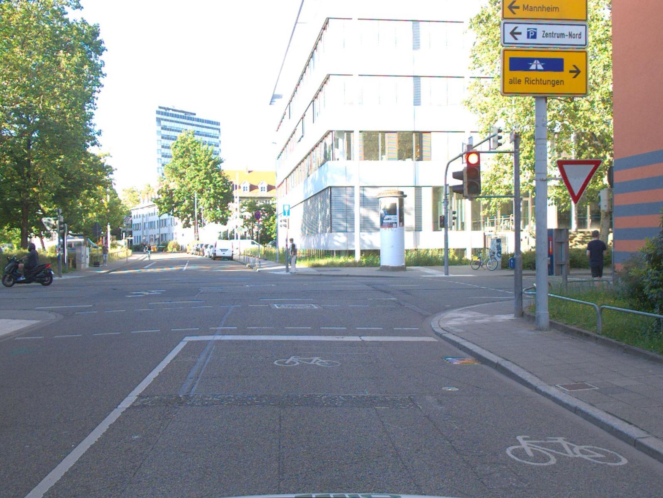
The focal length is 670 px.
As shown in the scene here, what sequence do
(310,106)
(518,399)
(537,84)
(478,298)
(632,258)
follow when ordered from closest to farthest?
1. (518,399)
2. (537,84)
3. (632,258)
4. (478,298)
5. (310,106)

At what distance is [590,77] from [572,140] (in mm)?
32150

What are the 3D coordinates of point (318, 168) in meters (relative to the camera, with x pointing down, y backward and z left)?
(-6.13, -53.42, 1.02)

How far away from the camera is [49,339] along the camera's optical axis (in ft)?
39.3

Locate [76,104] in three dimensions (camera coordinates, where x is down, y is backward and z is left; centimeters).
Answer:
(-662, -3181, 1225)

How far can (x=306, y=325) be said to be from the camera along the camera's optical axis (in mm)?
12870

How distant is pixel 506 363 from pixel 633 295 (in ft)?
13.8

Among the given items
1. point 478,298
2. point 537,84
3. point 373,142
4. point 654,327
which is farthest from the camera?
point 373,142

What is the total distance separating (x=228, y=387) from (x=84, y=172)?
132 ft

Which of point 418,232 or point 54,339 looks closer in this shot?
point 54,339

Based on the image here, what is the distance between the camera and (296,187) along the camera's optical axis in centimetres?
7171

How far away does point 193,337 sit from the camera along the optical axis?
11256 millimetres

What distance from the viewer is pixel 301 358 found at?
9300 millimetres

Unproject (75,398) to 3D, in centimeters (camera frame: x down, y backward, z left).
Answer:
(151, -702, 271)

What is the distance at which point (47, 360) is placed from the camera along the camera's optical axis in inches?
375

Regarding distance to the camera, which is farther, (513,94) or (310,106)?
(310,106)

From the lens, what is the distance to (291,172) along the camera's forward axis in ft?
243

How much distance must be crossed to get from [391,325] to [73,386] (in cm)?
704

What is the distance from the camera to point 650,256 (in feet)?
32.2

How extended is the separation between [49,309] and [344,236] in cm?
3111

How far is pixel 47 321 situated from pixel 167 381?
27.4 feet

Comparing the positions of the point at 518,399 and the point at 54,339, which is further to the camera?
the point at 54,339

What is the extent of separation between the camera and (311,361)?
891 cm
